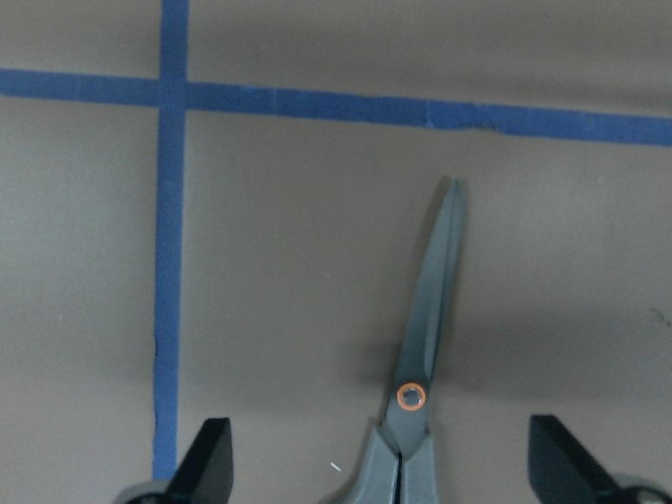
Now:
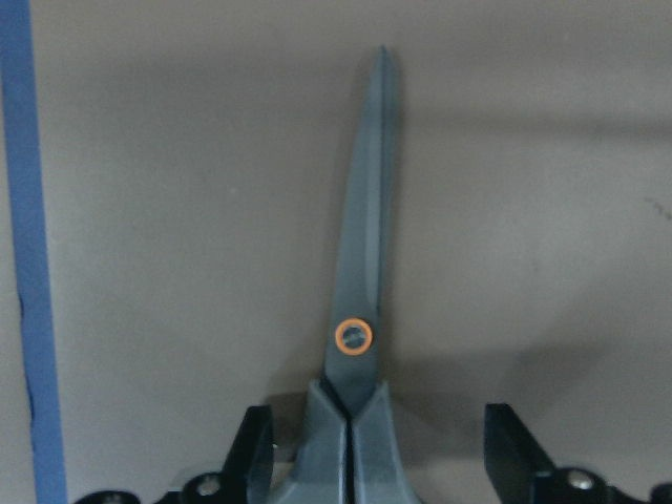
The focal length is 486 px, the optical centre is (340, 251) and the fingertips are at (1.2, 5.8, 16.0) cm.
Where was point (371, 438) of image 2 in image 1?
[417, 474]
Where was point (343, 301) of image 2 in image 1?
[405, 370]
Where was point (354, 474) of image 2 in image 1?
[401, 499]
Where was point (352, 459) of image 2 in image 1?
[400, 488]
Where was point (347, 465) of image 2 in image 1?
[396, 492]
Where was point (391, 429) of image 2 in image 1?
[433, 469]
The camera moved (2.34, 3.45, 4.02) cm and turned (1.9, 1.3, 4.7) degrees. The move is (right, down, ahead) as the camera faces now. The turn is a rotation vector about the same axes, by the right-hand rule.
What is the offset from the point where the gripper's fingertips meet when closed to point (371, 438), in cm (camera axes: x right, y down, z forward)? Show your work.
Same point in image 1: (417, 474)
Lens distortion: small
Without the rotation = (417, 474) rotated by (-1.9, -1.3, -4.7) degrees = (426, 486)
Parallax in x = 426 - 371 = 55 px
Pixels from centre = 426 - 340 = 86 px
Depth = (focal length × move right - pixels from centre × move ahead) / parallax = (486 × 2.34 - 86 × 4.02) / 55 = (1137.24 - 345.72) / 55 = 791.52 / 55 = 14.4 cm
Right of the camera = (x - centre x) × depth / focal length = (371 - 340) × 14.4 / 486 = 0.9 cm
Down from the camera = (y - centre y) × depth / focal length = (438 - 251) × 14.4 / 486 = 5.5 cm
Offset = (right, down, depth) - fingertips = (0.9, 5.5, 14.4) - (1.2, 5.8, 16.0) = (-0.3, -0.3, -1.6) cm
Between the fingers? yes
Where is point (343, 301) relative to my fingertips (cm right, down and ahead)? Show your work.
Same point in image 1: (405, 370)
Lens distortion: small
Without the rotation = (405, 370) rotated by (-1.9, -1.3, -4.7) degrees = (405, 381)
Parallax in y = 381 - 301 = 80 px
Pixels from centre = 381 - 251 = 130 px
Depth = (focal length × move down - pixels from centre × move ahead) / parallax = (486 × 3.45 - 130 × 4.02) / 80 = (1676.7 - 522.6) / 80 = 1154.1 / 80 = 14.4 cm
Right of the camera = (x - centre x) × depth / focal length = (343 - 340) × 14.4 / 486 = 0.1 cm
Down from the camera = (y - centre y) × depth / focal length = (301 - 251) × 14.4 / 486 = 1.5 cm
Offset = (right, down, depth) - fingertips = (0.1, 1.5, 14.4) - (1.2, 5.8, 16.0) = (-1.1, -4.3, -1.6) cm
Between the fingers? no
